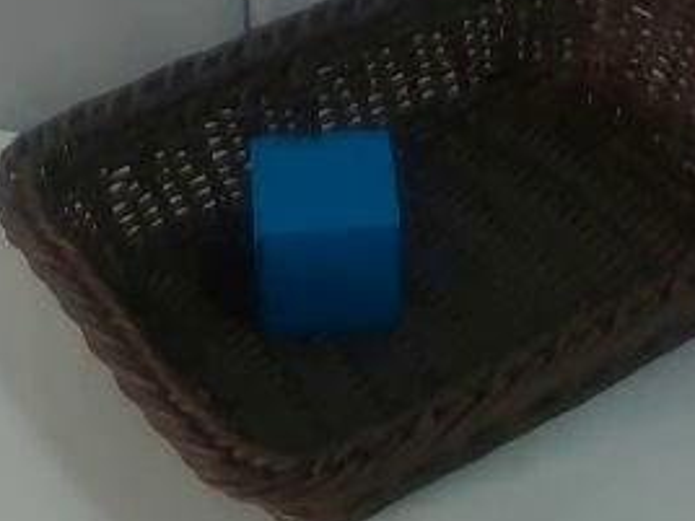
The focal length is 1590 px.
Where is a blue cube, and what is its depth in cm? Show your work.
Position in the image: (322, 190)
Endpoints: (321, 138), (335, 332)
Size in pixels = sqrt((335 - 321)^2 + (332 - 138)^2) = 195 px
Physical size: about 6.8 cm
Distance from the camera = focal length * physical size / size in pixels = 1590 * 6.8 / 195 = 55.4 cm
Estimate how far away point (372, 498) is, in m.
0.527
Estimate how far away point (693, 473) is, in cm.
56.0
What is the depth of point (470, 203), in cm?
61.8
